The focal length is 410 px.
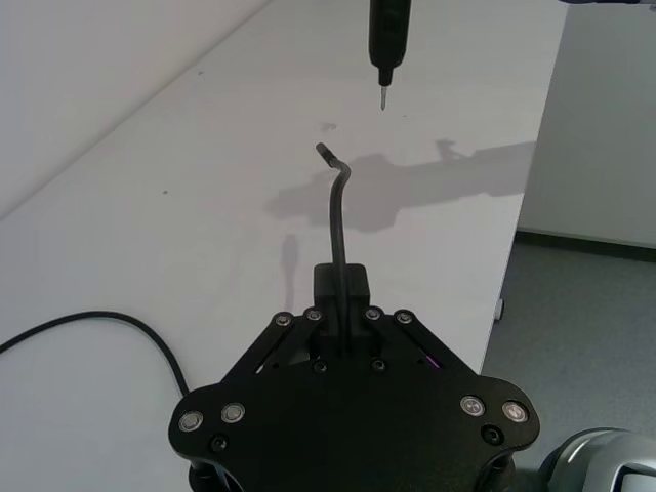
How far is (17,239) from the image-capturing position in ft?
1.27

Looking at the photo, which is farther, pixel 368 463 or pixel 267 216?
pixel 267 216

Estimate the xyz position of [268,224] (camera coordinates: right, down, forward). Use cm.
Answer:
(-5.3, -2.1, 36.3)

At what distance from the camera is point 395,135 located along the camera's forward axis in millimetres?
429

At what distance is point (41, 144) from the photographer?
417 millimetres

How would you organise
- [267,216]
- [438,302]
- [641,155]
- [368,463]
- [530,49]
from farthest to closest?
[641,155] > [530,49] > [267,216] > [438,302] > [368,463]

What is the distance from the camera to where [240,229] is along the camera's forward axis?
1.193 feet

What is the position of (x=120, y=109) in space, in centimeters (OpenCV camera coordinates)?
(-26.0, -17.4, 50.3)

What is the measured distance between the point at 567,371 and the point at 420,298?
2.893 ft

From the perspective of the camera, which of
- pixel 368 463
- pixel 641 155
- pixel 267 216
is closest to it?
pixel 368 463

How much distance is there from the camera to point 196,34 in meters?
0.60

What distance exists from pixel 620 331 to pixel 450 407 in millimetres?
1176

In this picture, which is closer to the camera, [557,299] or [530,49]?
[530,49]

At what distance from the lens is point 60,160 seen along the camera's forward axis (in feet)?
1.45

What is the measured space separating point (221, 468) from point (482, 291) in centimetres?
24.2

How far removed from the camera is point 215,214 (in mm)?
380

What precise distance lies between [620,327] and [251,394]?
1.21 m

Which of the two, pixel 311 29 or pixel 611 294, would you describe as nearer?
pixel 311 29

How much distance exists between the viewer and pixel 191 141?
0.47 meters

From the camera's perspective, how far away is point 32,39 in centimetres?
38.8

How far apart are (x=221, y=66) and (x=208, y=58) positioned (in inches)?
1.65

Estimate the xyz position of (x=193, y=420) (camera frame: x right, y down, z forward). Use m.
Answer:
(-0.032, 0.042, 0.097)

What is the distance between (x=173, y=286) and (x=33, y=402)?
11.8 centimetres
